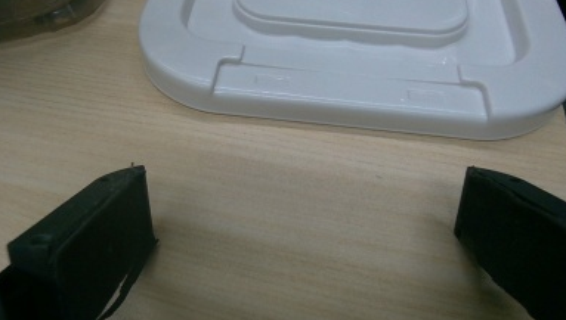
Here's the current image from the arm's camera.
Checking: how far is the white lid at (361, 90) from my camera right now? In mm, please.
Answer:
109 millimeters from the camera.
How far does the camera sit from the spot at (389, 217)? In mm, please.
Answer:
About 98 millimeters.
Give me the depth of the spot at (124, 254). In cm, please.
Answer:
The depth is 6.8 centimeters.
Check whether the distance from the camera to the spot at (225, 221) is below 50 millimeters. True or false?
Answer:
false
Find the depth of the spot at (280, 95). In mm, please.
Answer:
The depth is 108 millimeters.
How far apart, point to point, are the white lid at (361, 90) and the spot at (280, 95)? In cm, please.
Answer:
Approximately 2.8 centimeters.
